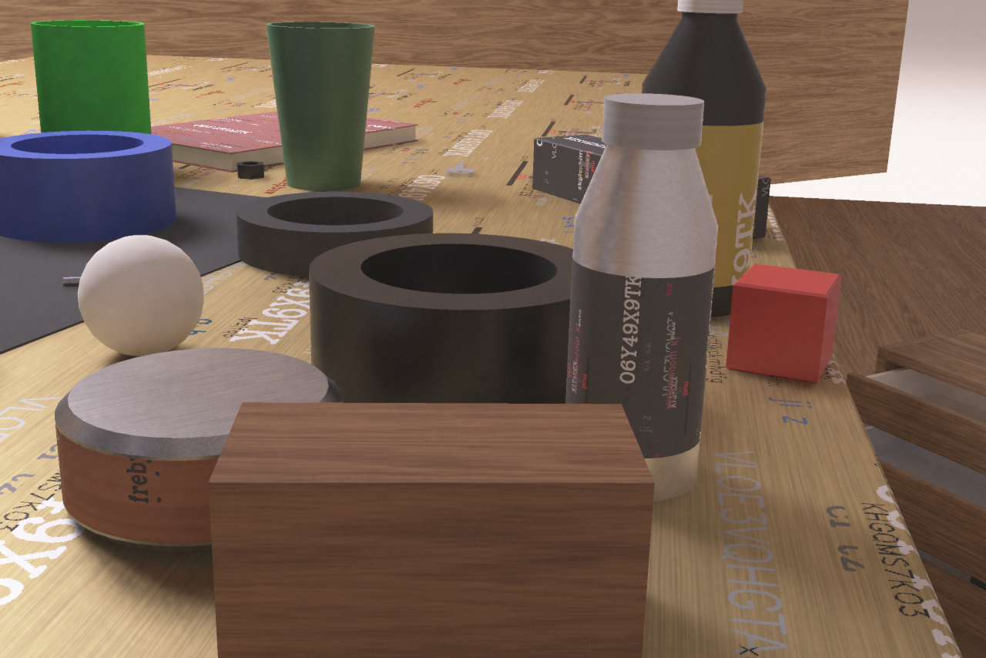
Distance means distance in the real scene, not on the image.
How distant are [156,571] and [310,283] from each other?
0.146m

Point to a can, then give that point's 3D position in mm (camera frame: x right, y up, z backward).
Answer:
(165, 438), at (-90, -30, -319)

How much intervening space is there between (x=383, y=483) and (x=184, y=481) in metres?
0.085

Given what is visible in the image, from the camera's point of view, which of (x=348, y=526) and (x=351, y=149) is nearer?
(x=348, y=526)

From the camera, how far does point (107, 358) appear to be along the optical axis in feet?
1.584

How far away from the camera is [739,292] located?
47.7 centimetres

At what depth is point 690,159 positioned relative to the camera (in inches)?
13.66

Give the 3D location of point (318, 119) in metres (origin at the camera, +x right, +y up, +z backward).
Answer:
(-0.122, 0.146, -0.812)

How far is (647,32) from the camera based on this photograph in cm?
463.6

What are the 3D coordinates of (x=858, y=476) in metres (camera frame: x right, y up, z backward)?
(0.122, -0.049, -0.390)

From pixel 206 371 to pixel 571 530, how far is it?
154 millimetres

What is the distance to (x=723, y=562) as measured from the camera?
33.2 cm

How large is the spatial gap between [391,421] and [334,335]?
13.2cm

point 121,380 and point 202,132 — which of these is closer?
point 121,380

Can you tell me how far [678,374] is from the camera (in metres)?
0.357

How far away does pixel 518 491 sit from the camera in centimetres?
26.1

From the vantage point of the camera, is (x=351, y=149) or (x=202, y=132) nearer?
(x=351, y=149)

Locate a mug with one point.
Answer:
[92,75]

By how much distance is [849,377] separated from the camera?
1631 millimetres
